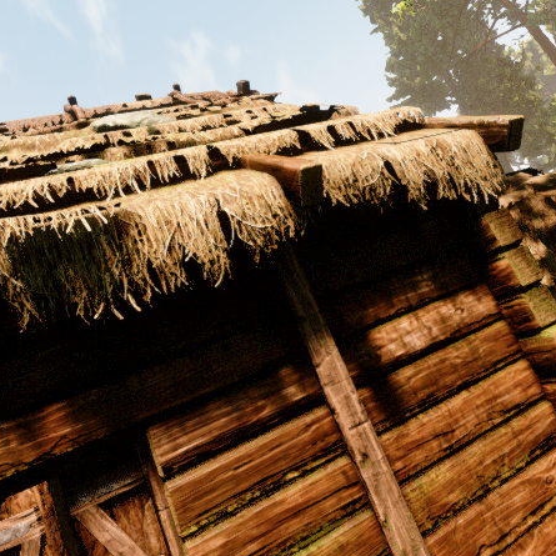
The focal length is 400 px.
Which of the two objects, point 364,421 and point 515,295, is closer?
point 364,421

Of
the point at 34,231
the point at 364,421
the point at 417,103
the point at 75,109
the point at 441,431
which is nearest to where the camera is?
the point at 34,231

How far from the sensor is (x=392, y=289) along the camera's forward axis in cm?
339

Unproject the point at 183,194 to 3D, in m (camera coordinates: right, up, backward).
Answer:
(-0.69, 0.61, -2.89)

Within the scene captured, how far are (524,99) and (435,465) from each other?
206 ft

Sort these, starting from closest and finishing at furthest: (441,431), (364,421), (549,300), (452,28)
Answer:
(364,421)
(441,431)
(549,300)
(452,28)

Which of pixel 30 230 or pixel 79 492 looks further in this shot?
pixel 79 492

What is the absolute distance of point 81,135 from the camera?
514cm

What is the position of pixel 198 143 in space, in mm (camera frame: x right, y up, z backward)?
(-879, 1482, -4392)

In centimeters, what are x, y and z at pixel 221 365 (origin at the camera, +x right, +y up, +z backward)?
(-40, -62, -282)

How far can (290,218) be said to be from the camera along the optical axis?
2.84 meters

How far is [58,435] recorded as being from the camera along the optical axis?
7.96ft

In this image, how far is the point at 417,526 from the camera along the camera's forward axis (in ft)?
9.24

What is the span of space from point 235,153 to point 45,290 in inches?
74.6

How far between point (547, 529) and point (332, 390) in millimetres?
2018

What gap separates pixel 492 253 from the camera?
352cm

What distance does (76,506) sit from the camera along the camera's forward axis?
245 centimetres

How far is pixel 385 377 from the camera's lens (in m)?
3.14

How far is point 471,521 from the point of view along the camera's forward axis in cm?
292

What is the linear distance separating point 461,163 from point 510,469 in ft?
8.35

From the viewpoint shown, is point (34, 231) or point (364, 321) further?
point (364, 321)

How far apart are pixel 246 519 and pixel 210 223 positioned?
1.94 metres

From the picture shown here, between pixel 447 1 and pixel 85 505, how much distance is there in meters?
75.1
